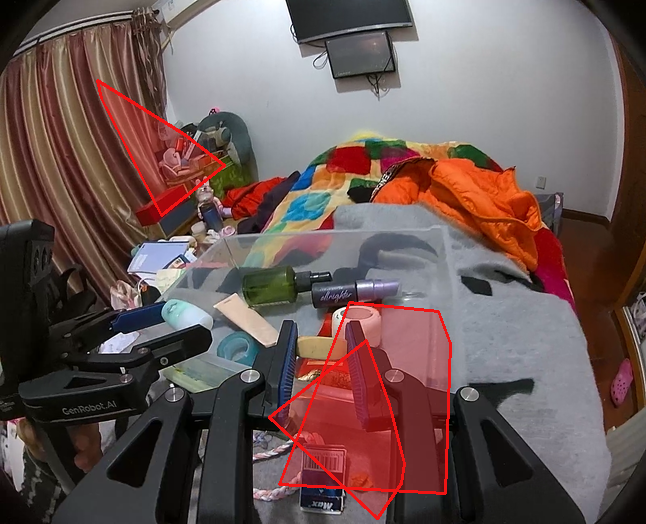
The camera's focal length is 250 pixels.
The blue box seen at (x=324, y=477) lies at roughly 113 mm from the camera.
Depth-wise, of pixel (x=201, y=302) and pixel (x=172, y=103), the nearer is pixel (x=201, y=302).
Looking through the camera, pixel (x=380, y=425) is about 66 mm away.
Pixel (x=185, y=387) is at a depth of 194 mm.
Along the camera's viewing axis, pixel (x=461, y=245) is 371 mm out.
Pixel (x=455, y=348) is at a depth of 133 mm.
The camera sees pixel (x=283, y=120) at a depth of 1580 mm.
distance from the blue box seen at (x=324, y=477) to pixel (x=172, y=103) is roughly 2596 mm
